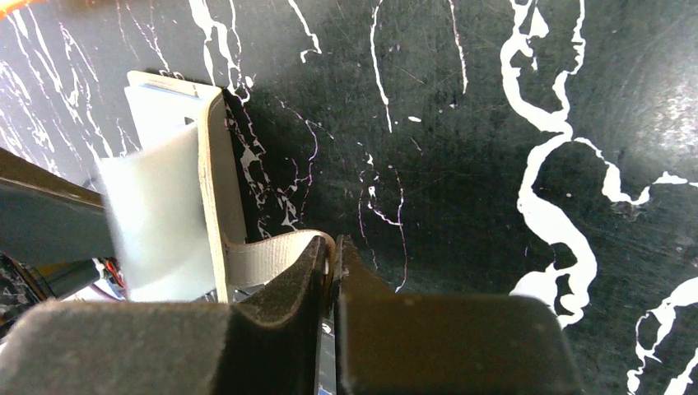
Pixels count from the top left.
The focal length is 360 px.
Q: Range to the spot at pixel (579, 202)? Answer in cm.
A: I'd say 10.3 cm.
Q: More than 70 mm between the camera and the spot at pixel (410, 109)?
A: Yes.
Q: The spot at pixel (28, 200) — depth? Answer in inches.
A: Maybe 5.1 in.
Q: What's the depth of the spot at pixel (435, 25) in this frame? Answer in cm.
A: It's 10.4 cm away.
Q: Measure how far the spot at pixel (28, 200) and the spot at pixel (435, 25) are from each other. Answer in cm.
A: Approximately 15.3 cm.
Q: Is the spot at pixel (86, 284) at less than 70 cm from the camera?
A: Yes.
